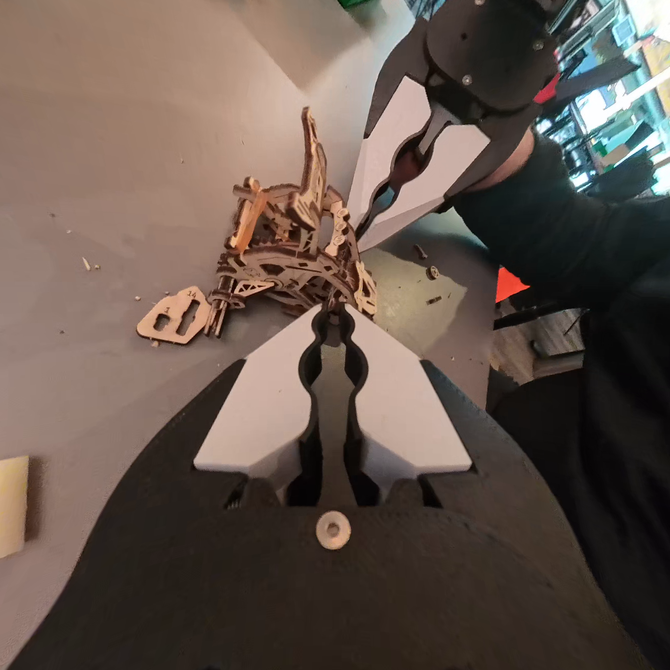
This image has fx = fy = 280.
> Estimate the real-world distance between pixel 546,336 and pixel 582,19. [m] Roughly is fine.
2.45 meters
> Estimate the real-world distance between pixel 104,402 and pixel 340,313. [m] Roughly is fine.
0.10 meters
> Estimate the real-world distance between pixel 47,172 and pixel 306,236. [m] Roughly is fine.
0.11 meters
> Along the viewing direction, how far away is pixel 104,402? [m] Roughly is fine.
0.10 meters
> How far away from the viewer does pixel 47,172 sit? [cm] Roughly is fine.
11 centimeters
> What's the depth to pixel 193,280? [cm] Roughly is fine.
14 centimeters
